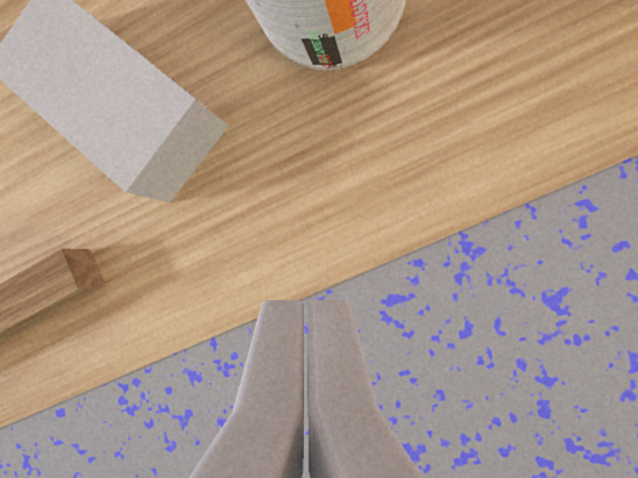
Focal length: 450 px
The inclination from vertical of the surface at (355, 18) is 0 deg.
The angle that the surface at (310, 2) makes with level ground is 90 deg.
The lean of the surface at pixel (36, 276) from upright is 90 deg.
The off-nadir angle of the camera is 11 deg.
